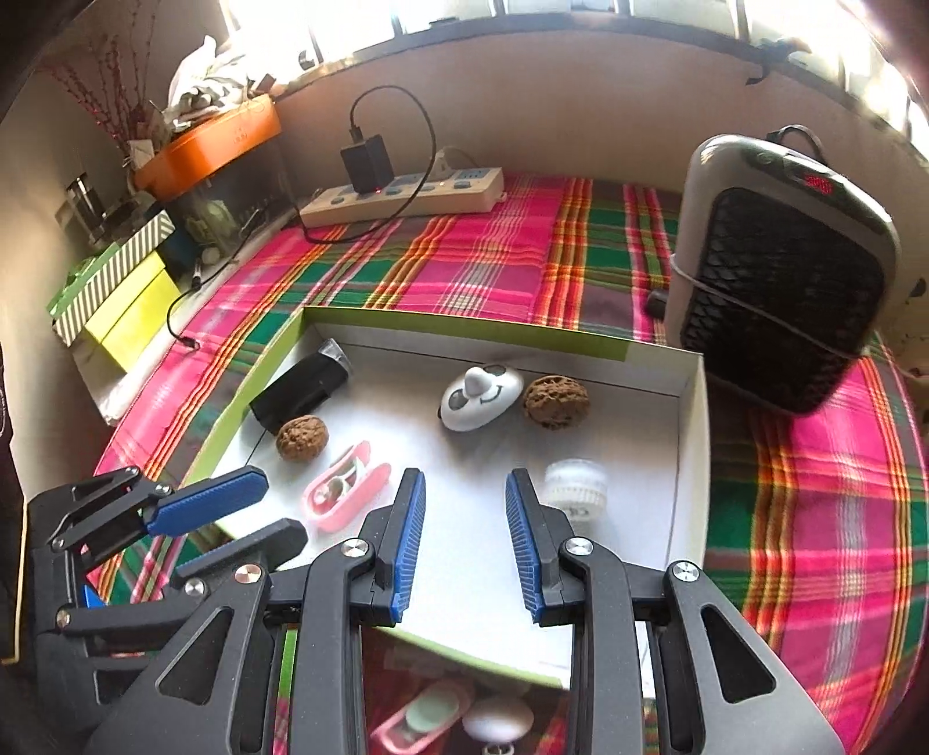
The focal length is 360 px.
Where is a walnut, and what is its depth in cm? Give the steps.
Pixel: (556, 402)
Edge pixels: (524, 402), (589, 402)
Apparent size = 589 - 524 = 65 px
Real size ~ 3.0 cm
Depth = focal length * real size / apparent size = 360 * 3.0 / 65 = 16.6 cm
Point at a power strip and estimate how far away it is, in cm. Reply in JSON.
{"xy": [472, 190], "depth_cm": 31.8}
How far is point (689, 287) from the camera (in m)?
0.139
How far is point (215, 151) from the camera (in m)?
0.313
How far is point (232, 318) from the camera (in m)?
0.309
